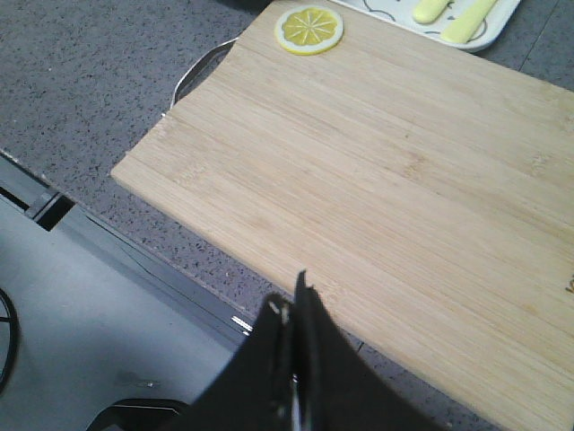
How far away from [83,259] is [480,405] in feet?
3.946

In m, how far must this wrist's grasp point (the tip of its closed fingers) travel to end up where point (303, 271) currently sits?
0.159

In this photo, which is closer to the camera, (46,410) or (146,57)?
(146,57)

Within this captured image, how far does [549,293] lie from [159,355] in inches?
40.00

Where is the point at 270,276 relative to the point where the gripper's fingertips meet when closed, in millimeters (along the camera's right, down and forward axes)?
(-12, 14, 169)

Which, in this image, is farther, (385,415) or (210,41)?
(210,41)

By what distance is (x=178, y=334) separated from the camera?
1126 mm

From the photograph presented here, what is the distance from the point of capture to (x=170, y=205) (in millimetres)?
314

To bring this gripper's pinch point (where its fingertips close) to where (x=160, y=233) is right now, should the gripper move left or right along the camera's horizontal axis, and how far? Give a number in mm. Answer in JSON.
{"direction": "left", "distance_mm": 93}

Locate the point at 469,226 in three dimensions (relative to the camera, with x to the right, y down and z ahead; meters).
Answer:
(0.120, 0.014, 0.287)

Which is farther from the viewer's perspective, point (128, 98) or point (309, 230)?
point (128, 98)

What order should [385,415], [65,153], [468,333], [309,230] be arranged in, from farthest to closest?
[65,153] → [309,230] → [468,333] → [385,415]

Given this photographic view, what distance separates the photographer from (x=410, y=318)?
263 mm

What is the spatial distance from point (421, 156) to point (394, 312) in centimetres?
11.4

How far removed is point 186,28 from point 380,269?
29.2cm

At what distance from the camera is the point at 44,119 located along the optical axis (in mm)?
380

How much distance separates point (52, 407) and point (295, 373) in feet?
3.974

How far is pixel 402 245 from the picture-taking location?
0.285 meters

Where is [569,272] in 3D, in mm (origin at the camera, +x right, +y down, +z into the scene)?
(171, 40, 268)

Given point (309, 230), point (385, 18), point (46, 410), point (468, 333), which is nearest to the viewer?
point (468, 333)

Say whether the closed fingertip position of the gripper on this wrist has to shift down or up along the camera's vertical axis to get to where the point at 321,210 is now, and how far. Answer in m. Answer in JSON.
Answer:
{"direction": "up", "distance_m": 0.028}

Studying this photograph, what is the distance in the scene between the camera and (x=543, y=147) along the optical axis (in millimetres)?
310

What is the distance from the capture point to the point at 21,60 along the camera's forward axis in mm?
415

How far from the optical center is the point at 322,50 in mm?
368

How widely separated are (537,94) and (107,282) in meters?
1.139

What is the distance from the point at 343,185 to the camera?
30.9 cm

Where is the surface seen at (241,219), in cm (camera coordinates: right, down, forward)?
(-2.9, 1.0, 30.3)
